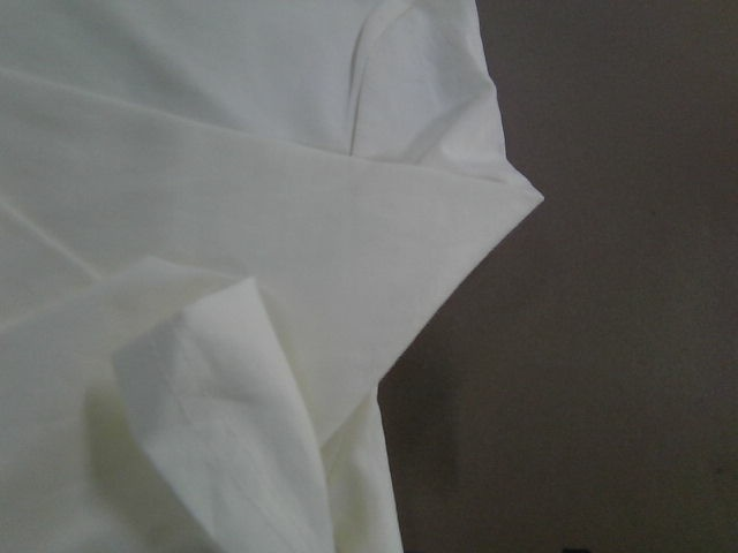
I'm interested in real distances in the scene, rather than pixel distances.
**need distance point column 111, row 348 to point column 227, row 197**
6.2 cm

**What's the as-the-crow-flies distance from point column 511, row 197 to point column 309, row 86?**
8.9 cm

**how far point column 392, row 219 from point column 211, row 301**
7.3 cm

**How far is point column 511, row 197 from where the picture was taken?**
20.1 cm

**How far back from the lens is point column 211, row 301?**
15.1 cm

